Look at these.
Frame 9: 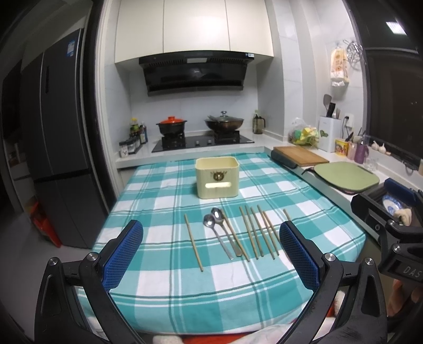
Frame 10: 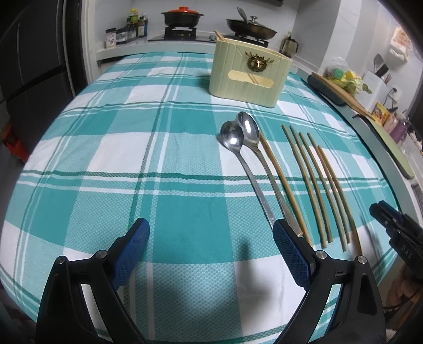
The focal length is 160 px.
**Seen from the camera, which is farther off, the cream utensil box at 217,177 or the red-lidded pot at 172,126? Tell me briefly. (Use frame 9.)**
My answer is the red-lidded pot.

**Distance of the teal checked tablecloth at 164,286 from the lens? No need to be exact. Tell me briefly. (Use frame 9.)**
The teal checked tablecloth at 164,286 sits about 11 inches away.

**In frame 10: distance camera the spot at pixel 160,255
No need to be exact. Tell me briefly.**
Close to 5 inches.

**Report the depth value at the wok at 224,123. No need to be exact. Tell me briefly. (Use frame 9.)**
Looks like 45 inches.

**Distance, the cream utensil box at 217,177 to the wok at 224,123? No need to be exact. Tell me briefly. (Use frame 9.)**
Estimated: 27 inches.

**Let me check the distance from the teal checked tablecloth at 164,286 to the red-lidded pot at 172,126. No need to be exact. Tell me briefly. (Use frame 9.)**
About 42 inches apart.

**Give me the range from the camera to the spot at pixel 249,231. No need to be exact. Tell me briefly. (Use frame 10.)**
Estimated at 6 inches.

